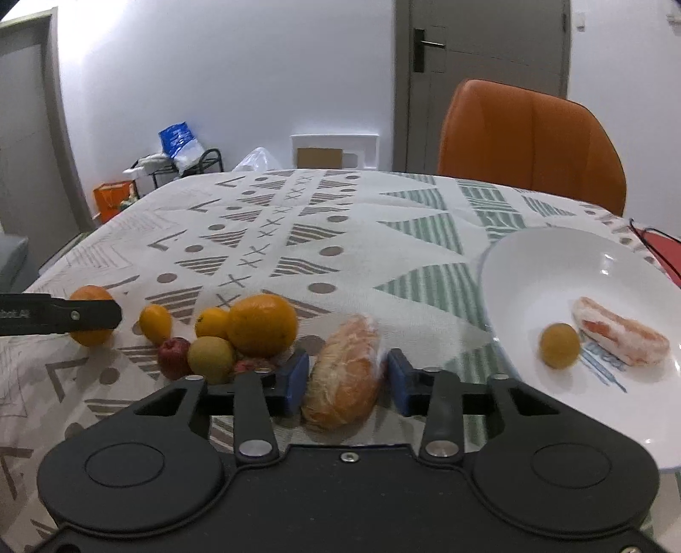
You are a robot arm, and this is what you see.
farther from camera: the plate near (x=554, y=255) or pixel (x=600, y=309)?
plate near (x=554, y=255)
Pick the nearer of pixel (x=444, y=66) and pixel (x=599, y=407).
pixel (x=599, y=407)
Report the depth value at the peeled segment near (x=344, y=379). [cm] Number only.
13.9
depth of pixel (x=389, y=136)
[cm] Number only.
147.4
Quick one: pixel (x=293, y=198) nearer the lens than pixel (x=547, y=192)?
Yes
In this picture, how far from the camera is pixel (x=210, y=381), in cm? Number only.
14.9
Pixel (x=599, y=407) to pixel (x=210, y=381), how far, in cm? Number only.
21.5
Next, the distance between the peeled segment near (x=344, y=379) and the plate near (x=554, y=255). [cm] Number only.
18.3
